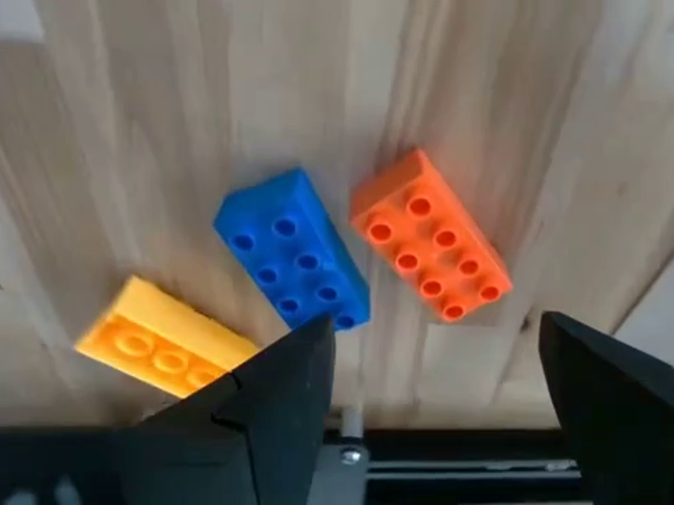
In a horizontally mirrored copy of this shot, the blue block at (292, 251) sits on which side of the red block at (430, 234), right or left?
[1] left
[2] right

2

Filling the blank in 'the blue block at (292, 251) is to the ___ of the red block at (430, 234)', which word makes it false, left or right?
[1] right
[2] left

1

